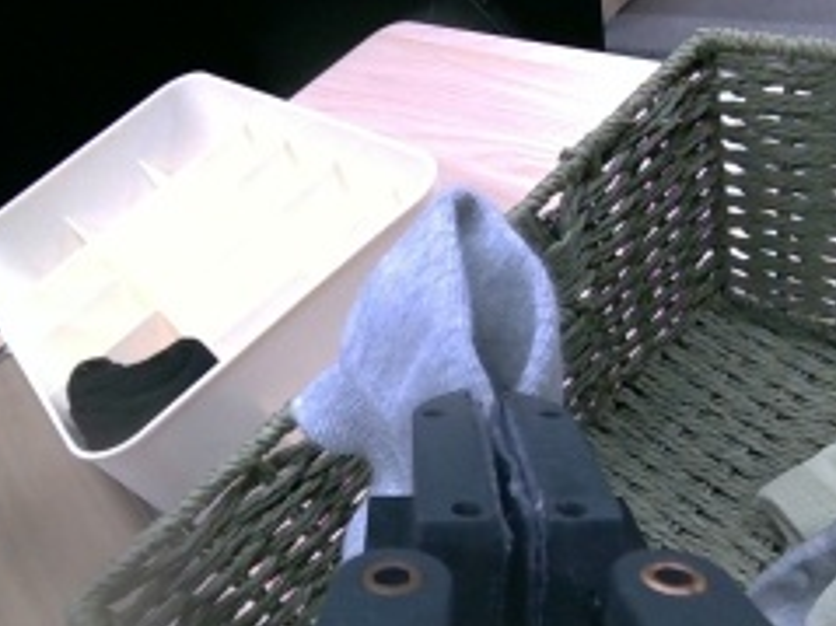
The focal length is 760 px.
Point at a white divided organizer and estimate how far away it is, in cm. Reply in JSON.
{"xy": [187, 218], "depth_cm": 47.0}
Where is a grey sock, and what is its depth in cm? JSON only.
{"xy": [449, 323], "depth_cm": 13.6}
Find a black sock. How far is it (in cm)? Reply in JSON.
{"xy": [134, 382], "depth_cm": 30.9}
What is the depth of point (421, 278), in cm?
14.6
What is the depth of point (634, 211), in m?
0.259
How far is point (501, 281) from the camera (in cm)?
14.6
